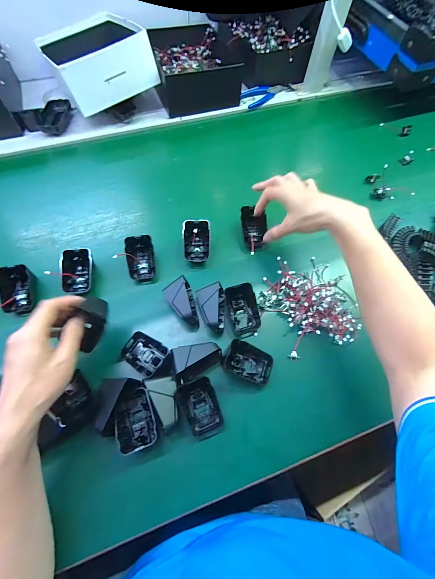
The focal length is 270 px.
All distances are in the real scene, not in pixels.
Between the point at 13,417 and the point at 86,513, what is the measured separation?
0.155 m

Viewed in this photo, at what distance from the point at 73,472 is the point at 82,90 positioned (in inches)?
26.01

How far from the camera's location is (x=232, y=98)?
65.2 centimetres

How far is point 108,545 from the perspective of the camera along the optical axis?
0.295 meters

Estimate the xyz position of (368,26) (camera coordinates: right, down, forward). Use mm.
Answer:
(358, -624, 639)

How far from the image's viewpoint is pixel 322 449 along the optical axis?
0.344 m

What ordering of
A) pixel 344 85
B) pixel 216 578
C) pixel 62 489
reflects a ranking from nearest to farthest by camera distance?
pixel 216 578, pixel 62 489, pixel 344 85

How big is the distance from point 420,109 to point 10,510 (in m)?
1.153

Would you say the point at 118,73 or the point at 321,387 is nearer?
the point at 321,387

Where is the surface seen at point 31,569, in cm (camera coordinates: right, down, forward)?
(-16.8, 25.3, 24.3)

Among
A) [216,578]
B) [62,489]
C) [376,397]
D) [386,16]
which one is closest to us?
[216,578]

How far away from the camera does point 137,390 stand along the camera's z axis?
349 mm

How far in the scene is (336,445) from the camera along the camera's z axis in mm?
341

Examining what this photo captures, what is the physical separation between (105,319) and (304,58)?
796mm

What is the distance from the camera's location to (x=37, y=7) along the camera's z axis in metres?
0.830

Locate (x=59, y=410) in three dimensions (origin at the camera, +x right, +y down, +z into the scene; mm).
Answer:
(-201, 154, 344)

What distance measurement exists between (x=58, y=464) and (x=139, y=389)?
0.127 m

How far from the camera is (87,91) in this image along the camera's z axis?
54.3 centimetres

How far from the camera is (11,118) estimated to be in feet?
1.881

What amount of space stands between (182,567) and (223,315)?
26.8 cm

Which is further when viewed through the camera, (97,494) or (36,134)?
(36,134)

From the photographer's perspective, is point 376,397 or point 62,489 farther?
point 376,397

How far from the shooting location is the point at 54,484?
1.053ft
